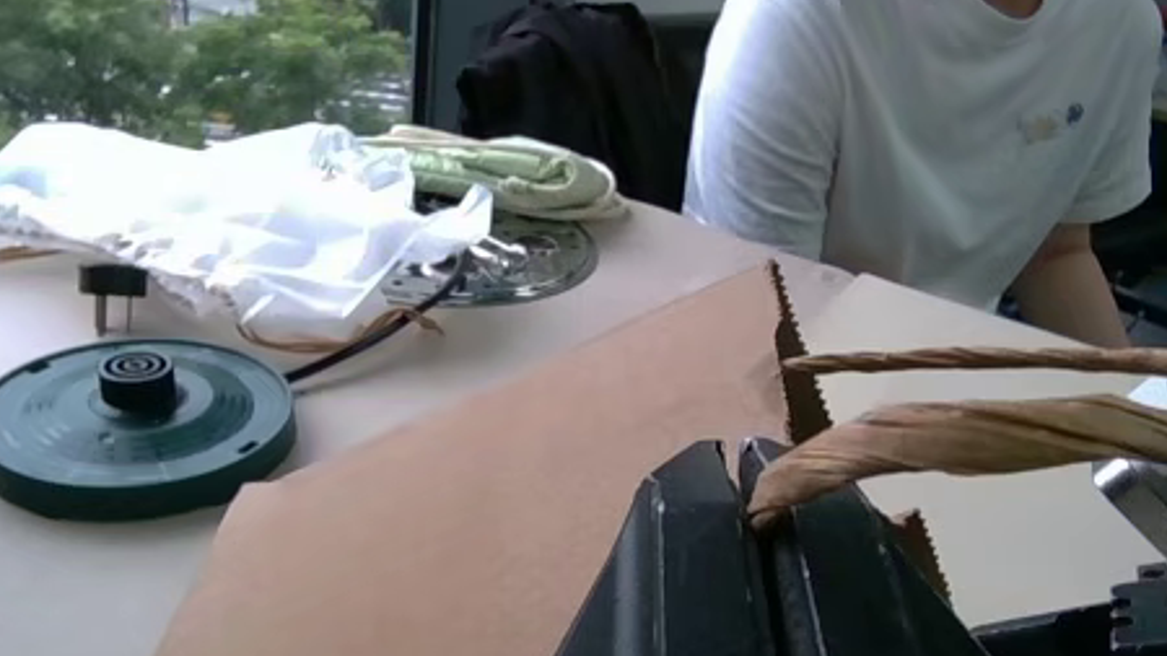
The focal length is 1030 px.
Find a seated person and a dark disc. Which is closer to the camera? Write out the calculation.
Seated person: at (940, 86), depth ≈ 84.3 cm
Dark disc: at (130, 423), depth ≈ 41.5 cm
Compare the depths: 41.5 < 84.3
Closer: dark disc
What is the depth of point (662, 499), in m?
0.077
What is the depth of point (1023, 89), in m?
0.858
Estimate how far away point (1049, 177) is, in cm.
89.2
